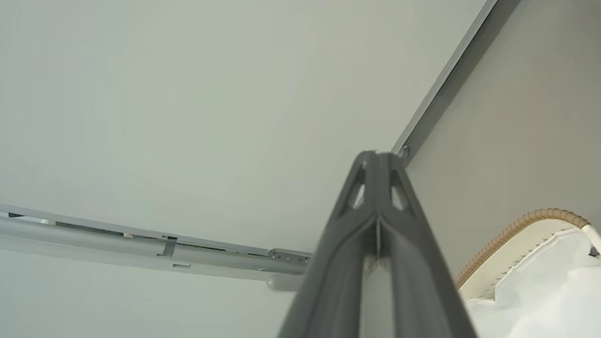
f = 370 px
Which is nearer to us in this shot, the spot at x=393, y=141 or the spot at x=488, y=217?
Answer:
spot at x=488, y=217
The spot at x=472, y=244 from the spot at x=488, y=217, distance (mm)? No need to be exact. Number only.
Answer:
65
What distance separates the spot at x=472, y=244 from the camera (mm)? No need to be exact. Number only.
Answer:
666
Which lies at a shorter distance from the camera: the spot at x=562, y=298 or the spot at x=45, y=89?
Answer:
spot at x=562, y=298
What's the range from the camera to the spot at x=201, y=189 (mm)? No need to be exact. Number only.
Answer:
965
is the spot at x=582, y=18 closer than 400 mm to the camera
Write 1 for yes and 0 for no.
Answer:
0
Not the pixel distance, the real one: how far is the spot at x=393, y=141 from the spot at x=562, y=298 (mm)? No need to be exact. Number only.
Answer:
525
